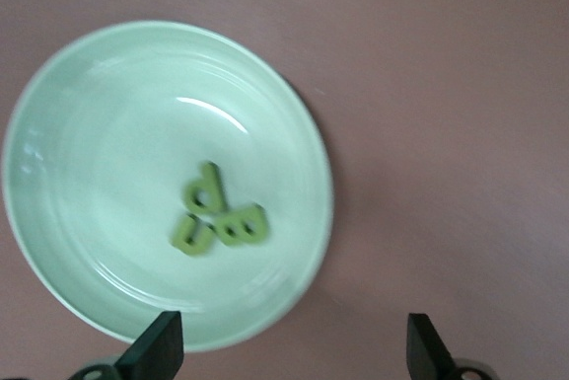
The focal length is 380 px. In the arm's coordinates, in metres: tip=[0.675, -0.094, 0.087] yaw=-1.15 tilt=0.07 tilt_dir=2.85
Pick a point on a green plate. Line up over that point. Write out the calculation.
Green plate: pixel (78, 273)
Where the gripper would land: (306, 277)
Gap right in the picture ≈ -0.153 m
Gap up in the picture ≈ -0.004 m
Picture right, in the arm's axes = (cos(yaw), sin(yaw)) = (cos(-1.15), sin(-1.15)) = (0.408, -0.913)
Picture up, in the arm's axes = (-sin(yaw), cos(yaw)) = (0.913, 0.408)
Move = gap right * picture right + gap up * picture up = -0.153 * (0.408, -0.913) + (-0.004) * (0.913, 0.408) = (-0.066, 0.138) m
Goal = tip + move = (0.675, -0.094) + (-0.066, 0.138) = (0.609, 0.044) m
Length of the move = sqrt((-0.066)^2 + 0.138^2) = 0.153 m
Lined up before the move (within 0.02 m)? 0.153 >= 0.02, so no
